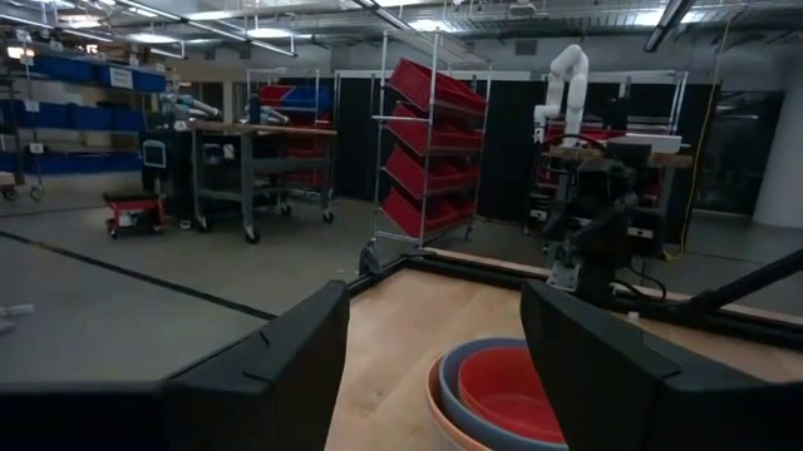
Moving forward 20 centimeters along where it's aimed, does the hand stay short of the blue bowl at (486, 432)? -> No.
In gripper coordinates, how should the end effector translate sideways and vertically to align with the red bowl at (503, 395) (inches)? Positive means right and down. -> 3.1, 8.4
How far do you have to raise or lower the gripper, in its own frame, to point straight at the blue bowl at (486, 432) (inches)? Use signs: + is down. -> 6.4
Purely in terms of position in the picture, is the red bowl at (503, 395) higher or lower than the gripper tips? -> Lower.
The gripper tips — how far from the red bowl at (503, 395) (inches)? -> 11.9
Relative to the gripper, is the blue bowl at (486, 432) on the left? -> No.
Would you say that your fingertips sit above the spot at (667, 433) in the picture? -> Yes.
